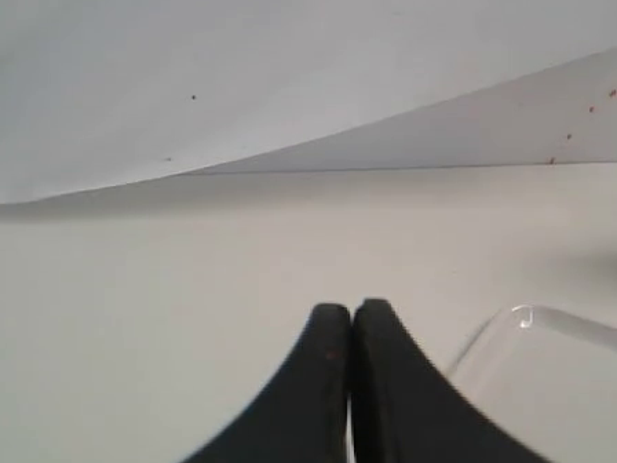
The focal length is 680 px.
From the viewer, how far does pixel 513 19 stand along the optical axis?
553mm

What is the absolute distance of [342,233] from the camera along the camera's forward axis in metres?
0.580

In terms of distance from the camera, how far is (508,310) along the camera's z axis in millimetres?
463

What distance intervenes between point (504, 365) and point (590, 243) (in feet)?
0.612

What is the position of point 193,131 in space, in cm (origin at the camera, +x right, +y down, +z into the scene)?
(-10.3, -8.9, 60.9)

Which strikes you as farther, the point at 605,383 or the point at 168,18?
the point at 168,18

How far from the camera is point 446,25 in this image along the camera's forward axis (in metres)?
0.558

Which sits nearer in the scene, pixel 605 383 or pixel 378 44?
pixel 605 383

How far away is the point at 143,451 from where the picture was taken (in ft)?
1.233

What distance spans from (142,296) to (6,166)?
0.229 m

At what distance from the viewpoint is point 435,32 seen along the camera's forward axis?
561 millimetres

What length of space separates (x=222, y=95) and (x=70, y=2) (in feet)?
0.472

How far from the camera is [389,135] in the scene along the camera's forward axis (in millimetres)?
674

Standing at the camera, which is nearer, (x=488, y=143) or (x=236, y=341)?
(x=236, y=341)

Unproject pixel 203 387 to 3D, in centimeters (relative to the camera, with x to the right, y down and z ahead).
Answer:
(-6.3, 9.3, 41.8)

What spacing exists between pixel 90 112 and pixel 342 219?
0.243 metres

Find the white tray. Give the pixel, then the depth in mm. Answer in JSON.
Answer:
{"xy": [568, 372], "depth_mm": 411}

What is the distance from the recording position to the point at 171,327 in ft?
1.556
